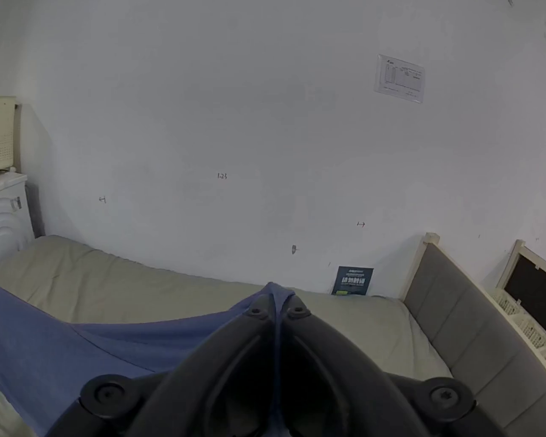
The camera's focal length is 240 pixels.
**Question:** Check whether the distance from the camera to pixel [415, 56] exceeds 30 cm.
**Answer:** yes

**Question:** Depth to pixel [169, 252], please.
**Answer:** The estimated depth of pixel [169, 252] from the camera is 109.9 cm.

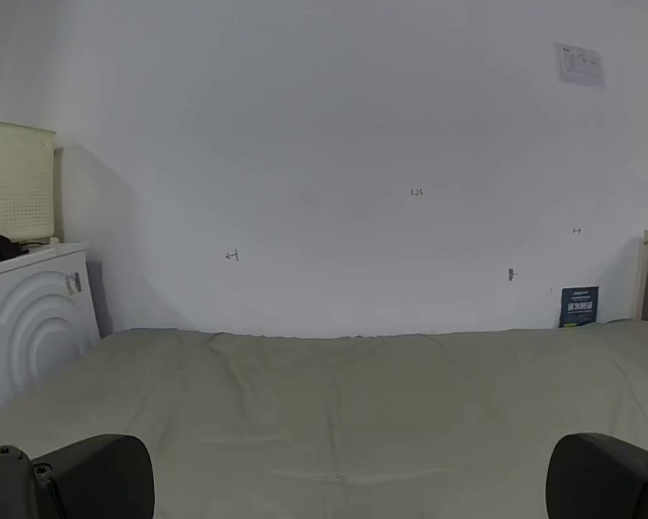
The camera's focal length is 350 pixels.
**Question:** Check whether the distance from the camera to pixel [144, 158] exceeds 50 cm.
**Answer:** yes

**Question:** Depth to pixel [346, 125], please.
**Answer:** The estimated depth of pixel [346, 125] from the camera is 110.7 cm.

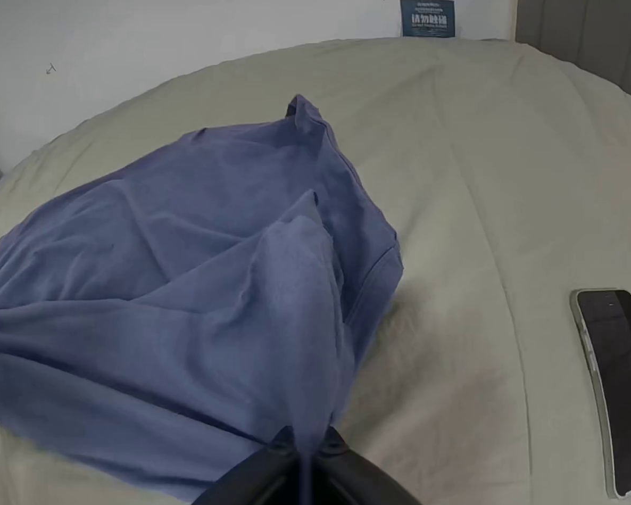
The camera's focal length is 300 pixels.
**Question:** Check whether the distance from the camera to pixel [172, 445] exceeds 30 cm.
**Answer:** no

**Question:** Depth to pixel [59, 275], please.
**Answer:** The estimated depth of pixel [59, 275] from the camera is 24.3 cm.

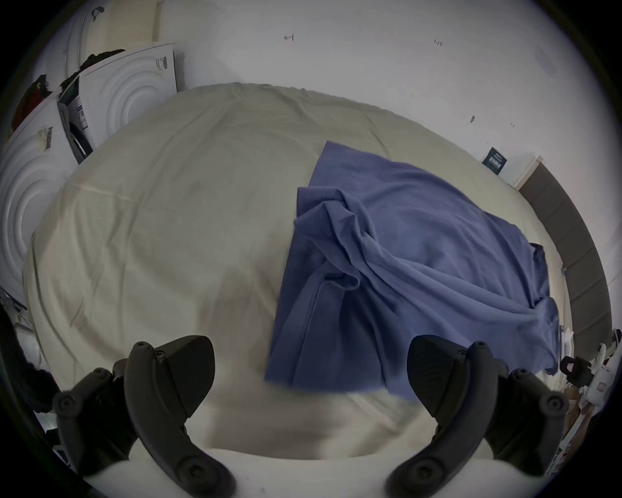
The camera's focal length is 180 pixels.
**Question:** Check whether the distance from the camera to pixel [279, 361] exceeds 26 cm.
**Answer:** no

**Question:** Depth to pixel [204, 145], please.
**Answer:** The estimated depth of pixel [204, 145] from the camera is 22.6 cm.

